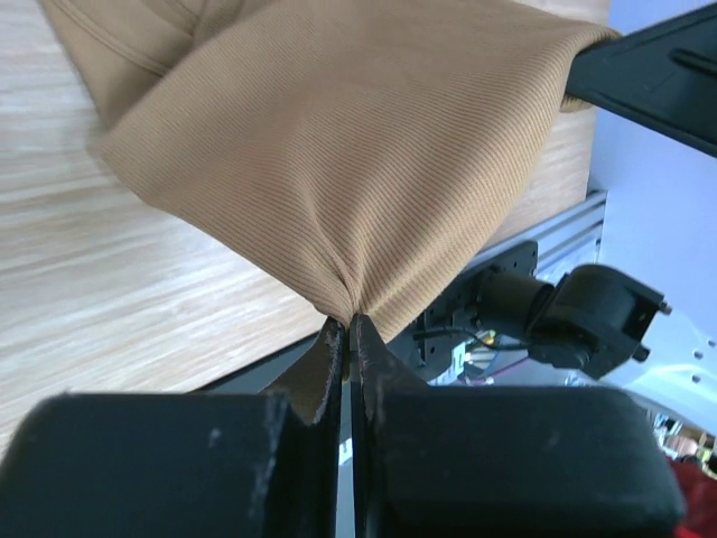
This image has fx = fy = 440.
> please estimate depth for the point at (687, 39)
~0.150 metres.
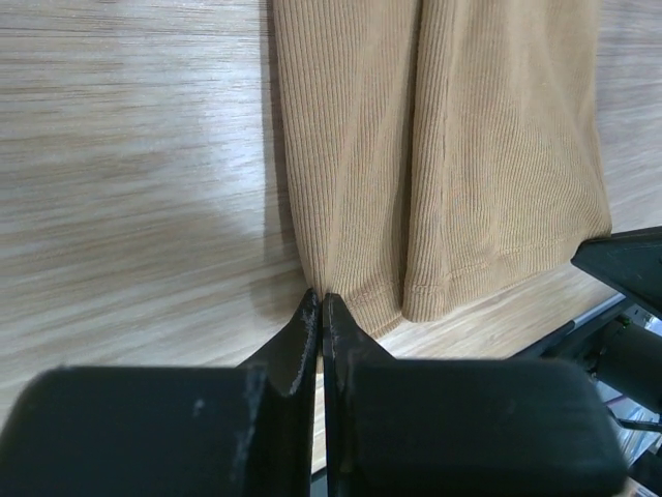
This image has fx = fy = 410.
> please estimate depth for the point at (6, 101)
~0.090 metres.
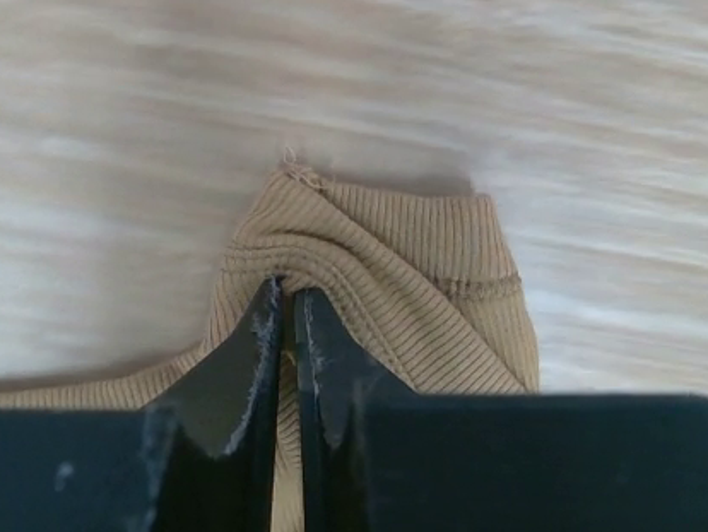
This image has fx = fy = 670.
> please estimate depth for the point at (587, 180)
~0.155 metres.
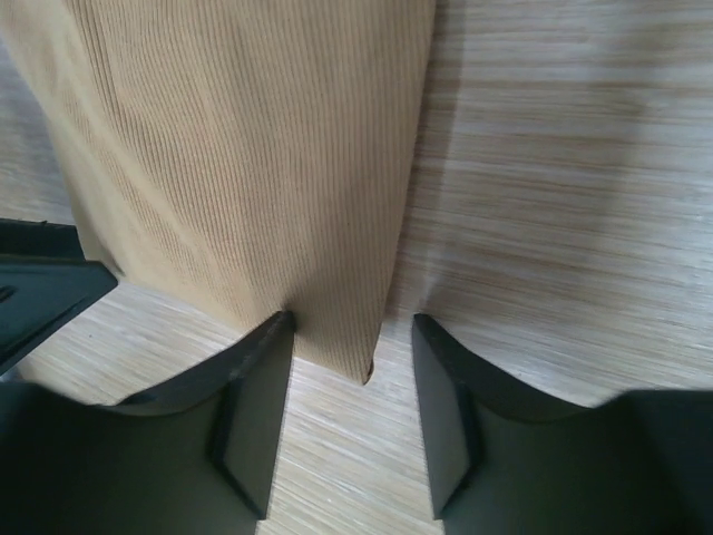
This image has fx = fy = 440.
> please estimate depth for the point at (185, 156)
~0.139 metres.
